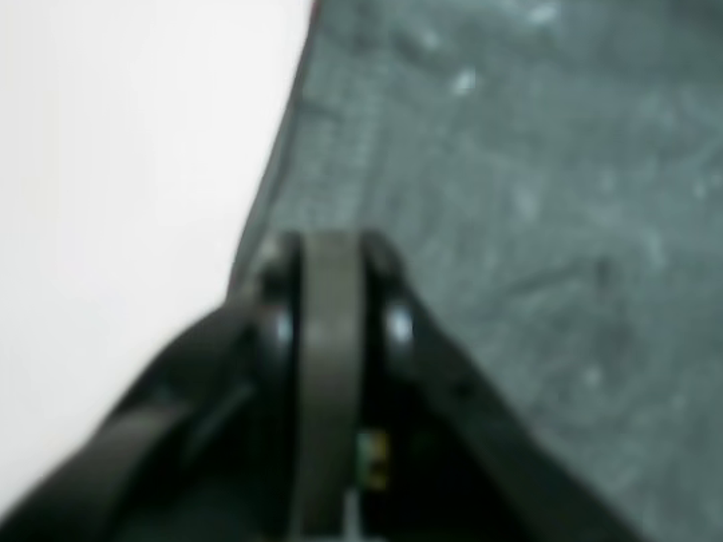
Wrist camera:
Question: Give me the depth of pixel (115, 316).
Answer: ~15.0 cm.

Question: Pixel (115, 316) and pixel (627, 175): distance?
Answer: ~11.0 cm.

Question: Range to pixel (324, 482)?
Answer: ~9.9 cm.

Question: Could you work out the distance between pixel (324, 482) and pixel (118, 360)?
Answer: ~6.9 cm.

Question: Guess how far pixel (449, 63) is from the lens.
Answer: ~15.4 cm.

